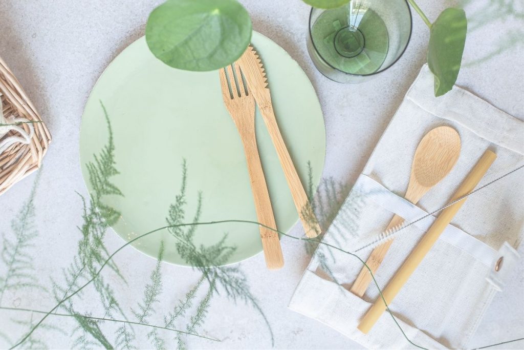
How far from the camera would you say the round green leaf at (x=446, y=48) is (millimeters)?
480
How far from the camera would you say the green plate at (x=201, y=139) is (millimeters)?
566
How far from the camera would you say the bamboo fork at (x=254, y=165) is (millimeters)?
555
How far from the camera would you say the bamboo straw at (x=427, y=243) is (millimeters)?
556
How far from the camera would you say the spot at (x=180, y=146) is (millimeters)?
566
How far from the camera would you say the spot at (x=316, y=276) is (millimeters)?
571
